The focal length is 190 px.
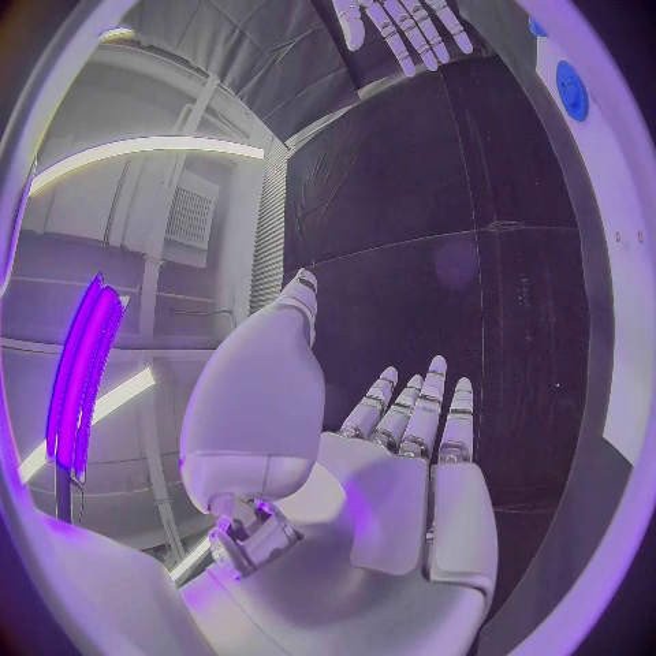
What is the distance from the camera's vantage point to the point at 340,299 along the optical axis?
0.82 meters

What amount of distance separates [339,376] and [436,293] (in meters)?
0.48

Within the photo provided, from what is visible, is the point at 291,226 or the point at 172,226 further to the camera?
the point at 172,226

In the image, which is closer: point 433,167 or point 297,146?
point 433,167

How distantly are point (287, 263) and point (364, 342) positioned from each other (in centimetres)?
63.3

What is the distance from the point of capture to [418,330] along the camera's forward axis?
613 mm

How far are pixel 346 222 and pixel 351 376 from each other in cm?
56.8

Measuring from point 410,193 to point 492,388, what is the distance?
2.133 ft

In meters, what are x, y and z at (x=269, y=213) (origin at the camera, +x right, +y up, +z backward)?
(-0.460, 0.713, -1.256)

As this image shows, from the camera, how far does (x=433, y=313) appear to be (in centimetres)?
58.2

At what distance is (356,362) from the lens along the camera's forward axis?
763mm

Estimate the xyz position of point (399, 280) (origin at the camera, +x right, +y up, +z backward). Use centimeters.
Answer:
(26.2, 15.3, -66.3)

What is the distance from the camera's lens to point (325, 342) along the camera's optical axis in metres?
0.86

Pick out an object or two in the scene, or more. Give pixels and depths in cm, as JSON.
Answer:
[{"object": "louvred vent", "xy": [190, 211], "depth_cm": 161.7}]

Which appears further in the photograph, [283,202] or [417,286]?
[283,202]

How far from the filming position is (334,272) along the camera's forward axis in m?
0.85

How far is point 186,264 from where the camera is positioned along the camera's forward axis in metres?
1.69

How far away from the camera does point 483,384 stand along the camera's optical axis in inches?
18.37
